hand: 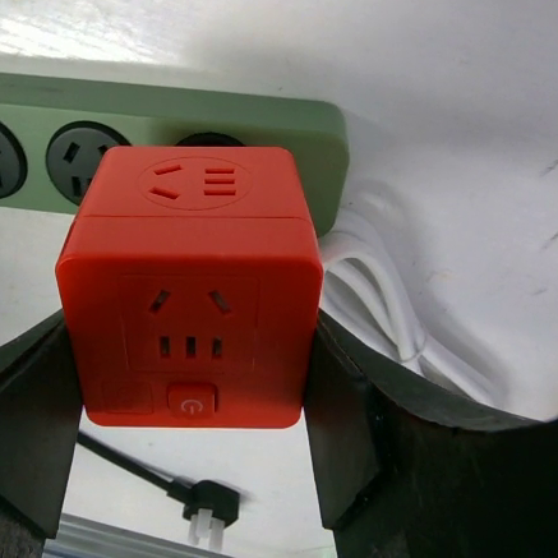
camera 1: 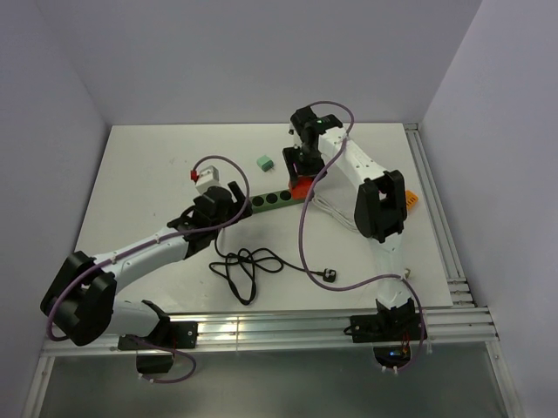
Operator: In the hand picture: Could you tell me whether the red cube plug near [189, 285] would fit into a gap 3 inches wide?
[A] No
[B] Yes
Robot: [B]
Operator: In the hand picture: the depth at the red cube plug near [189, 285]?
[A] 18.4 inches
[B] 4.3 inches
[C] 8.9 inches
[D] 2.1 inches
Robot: [B]
